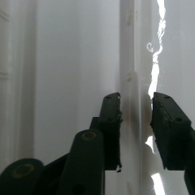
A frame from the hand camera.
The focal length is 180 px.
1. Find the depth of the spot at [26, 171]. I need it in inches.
2.3 inches.
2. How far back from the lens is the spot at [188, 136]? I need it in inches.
2.7 inches.
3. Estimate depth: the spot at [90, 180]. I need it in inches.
2.0 inches.
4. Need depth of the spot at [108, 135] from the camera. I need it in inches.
3.1 inches.
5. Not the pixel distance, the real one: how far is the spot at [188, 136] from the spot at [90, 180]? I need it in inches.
1.7 inches.
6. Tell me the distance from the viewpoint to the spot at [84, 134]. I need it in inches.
2.9 inches.
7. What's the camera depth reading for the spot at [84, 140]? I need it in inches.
2.7 inches.
